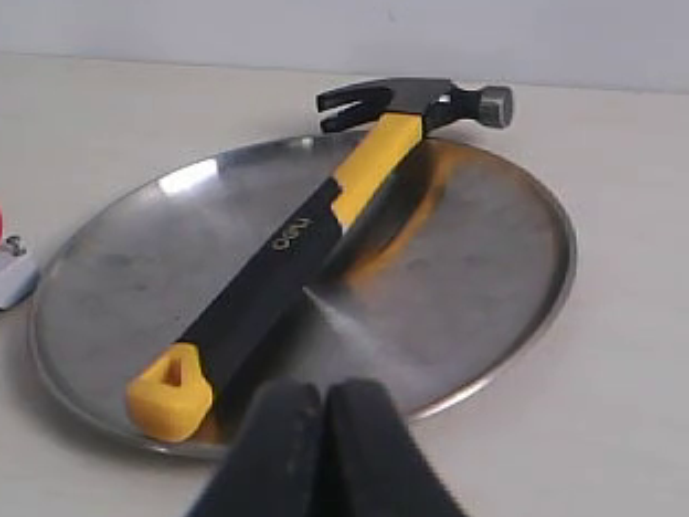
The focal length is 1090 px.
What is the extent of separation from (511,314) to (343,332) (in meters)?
0.077

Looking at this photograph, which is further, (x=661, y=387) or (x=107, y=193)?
(x=107, y=193)

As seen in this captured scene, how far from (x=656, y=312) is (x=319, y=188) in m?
0.176

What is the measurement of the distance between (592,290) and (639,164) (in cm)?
11.8

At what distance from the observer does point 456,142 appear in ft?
2.013

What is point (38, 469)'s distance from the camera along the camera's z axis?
1.520 ft

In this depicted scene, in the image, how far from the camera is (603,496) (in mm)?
403

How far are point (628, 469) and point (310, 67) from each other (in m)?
0.438

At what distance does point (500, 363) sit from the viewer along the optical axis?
17.45 inches

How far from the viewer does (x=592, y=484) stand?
40.9 cm

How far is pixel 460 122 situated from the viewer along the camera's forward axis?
2.183 feet

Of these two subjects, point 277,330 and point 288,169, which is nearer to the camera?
point 277,330

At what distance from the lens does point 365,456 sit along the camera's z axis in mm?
100

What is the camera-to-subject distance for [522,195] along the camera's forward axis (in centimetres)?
55.4

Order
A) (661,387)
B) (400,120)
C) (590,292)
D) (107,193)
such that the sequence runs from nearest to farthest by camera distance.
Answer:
(661,387) → (590,292) → (400,120) → (107,193)

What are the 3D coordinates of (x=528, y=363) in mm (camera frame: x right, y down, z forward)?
(78, 44, 470)

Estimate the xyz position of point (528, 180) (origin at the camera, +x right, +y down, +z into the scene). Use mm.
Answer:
(95, -40, 560)

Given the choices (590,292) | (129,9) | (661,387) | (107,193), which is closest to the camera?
(661,387)

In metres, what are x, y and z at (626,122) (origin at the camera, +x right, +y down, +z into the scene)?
(0.164, -0.079, 0.634)

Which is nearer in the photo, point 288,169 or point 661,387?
point 661,387

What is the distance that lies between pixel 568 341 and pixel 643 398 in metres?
0.046

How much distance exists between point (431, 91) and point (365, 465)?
1.762ft

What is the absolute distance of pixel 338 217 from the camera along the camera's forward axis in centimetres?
53.6
